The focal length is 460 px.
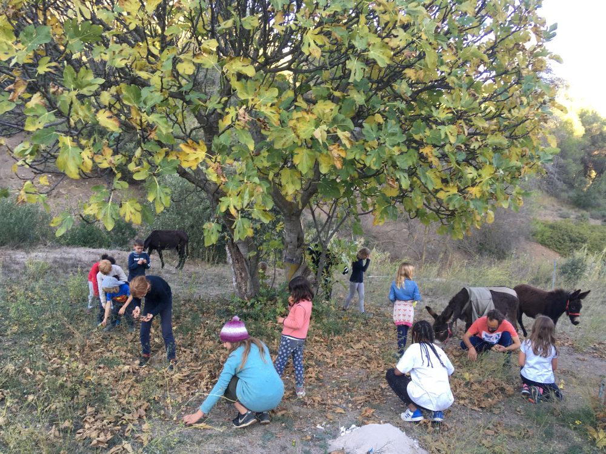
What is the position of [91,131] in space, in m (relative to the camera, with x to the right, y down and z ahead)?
(-3.70, -1.68, 8.08)

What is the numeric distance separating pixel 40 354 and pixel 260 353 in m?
2.96

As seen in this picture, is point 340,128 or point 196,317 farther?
point 196,317

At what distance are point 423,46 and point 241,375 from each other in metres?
3.80

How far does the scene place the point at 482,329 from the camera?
643cm

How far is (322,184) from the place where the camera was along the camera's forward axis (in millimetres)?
5605

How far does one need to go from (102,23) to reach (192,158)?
8.27 feet

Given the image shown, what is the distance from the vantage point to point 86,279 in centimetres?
882

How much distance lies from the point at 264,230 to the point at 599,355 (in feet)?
24.0

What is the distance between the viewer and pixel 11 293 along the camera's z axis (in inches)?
309

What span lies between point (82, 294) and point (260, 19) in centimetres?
549

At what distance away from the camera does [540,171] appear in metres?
6.14

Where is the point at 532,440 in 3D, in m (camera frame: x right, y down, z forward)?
(2.32, 2.16, 4.66)

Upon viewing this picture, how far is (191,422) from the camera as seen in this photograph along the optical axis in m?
4.39

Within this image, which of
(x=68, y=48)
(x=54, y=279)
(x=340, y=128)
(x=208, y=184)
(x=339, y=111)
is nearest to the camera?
(x=68, y=48)

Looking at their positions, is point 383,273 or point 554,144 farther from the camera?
point 383,273

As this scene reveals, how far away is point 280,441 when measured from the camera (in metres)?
4.43

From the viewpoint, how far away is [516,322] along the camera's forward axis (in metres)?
8.02

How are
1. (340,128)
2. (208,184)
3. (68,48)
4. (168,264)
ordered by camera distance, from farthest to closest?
(168,264), (208,184), (340,128), (68,48)

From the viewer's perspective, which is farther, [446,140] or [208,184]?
[208,184]

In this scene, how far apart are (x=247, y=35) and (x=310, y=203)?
10.1ft

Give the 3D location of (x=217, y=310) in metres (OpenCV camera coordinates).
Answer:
(-1.48, 1.46, 8.02)

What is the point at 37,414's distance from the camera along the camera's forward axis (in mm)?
4395
